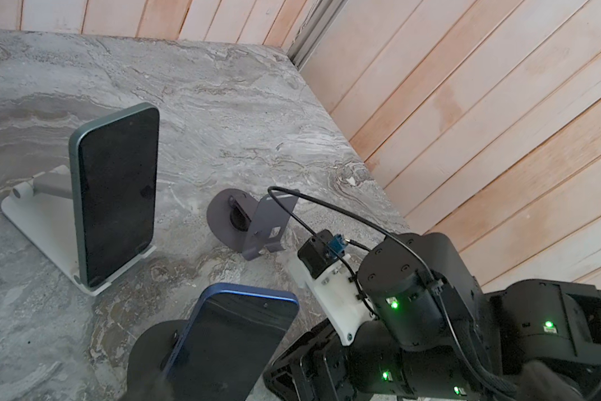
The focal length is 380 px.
How far past the fingertips, in the pointing direction, is the white stand at (47,230)? Tell me briefly.
About 0.218 m along the axis.
Test item: indicate whether the empty grey phone stand at (260,220) is located left or right of the gripper. Tell me briefly.
From what I can see, left.
How far forward is the empty grey phone stand at (260,220), measured from the fingertips along where the gripper points? Answer in a sentence.
It's 0.331 m.
Measure the sideways offset of the blue phone from the jaws. Tell me briefly.
Just about 0.075 m to the left.
Need the left-right offset of the white stand at (47,230) wrt the fingertips. Tell me briefly.
Just about 0.259 m to the left.
Ignoring left-right and up-down, how far ahead of the fingers along the gripper's axis is the blue phone? Tell me briefly.
Around 0.127 m forward.
